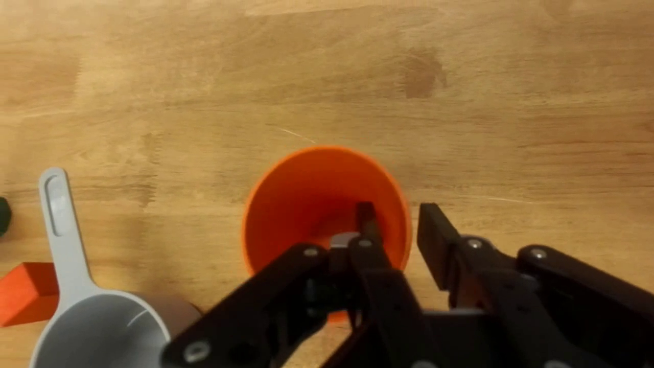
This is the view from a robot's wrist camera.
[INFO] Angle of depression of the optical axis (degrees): 74
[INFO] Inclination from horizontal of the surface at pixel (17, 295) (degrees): 1
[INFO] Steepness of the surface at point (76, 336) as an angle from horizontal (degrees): 80
